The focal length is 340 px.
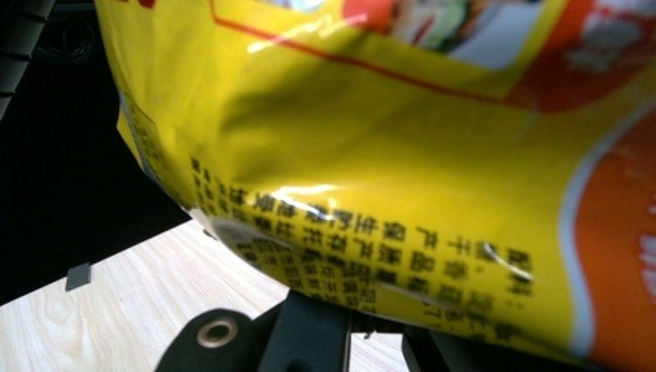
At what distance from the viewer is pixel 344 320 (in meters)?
0.064

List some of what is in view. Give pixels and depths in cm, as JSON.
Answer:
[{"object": "yellow snack packet", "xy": [372, 155], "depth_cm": 5.5}]

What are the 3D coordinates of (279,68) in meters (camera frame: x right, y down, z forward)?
(-0.007, -0.018, 0.051)

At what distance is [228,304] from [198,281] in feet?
0.177

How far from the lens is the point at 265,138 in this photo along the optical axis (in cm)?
5.5

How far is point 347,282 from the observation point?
0.195ft

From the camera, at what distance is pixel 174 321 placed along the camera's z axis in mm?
281

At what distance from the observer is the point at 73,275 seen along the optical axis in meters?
0.366

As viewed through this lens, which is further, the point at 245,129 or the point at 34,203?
the point at 34,203

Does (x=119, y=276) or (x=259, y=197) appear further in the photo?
(x=119, y=276)

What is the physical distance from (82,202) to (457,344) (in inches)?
19.52

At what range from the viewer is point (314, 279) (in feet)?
0.204

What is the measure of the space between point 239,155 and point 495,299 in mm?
46

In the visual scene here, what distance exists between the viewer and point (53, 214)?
40.6 cm

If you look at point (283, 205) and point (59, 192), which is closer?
point (283, 205)

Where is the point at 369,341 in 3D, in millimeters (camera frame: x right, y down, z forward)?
(29, 109, 234)

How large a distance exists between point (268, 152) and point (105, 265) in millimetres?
411

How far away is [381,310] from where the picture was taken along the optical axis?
0.202 feet
